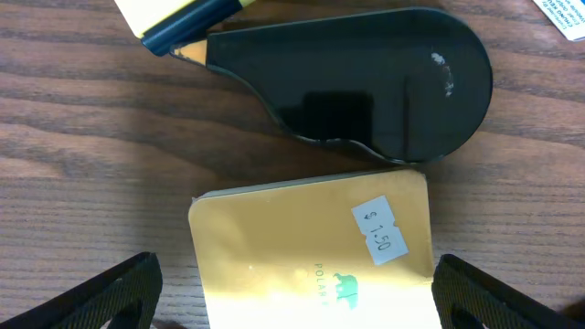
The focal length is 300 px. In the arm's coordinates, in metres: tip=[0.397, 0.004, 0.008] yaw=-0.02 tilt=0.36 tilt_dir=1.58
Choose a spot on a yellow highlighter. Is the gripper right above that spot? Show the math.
Yellow highlighter: at (169, 22)
Spot straight below the gripper: (292, 263)
Error right in the image ≈ -0.039 m
Error up in the image ≈ 0.077 m
Image right, in the arm's axes = (cos(yaw), sin(yaw)) = (cos(-0.02), sin(-0.02)) = (1.000, -0.020)
Image up, in the arm's axes = (-sin(yaw), cos(yaw)) = (0.020, 1.000)
Move = error right × image right + error up × image up = -0.039 × (1.000, -0.020) + 0.077 × (0.020, 1.000) = (-0.037, 0.078) m
Goal = tip + move = (0.397, 0.004) + (-0.037, 0.078) = (0.360, 0.082) m
Distance to move = √((-0.037)² + 0.078²) = 0.086 m
Lined up (within 0.02 m)? 0.086 ≥ 0.02, so no
